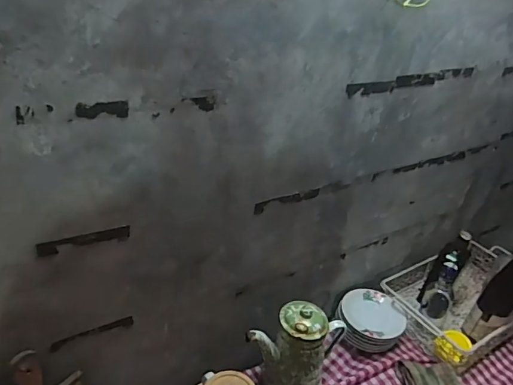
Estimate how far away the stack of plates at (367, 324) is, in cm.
100.8
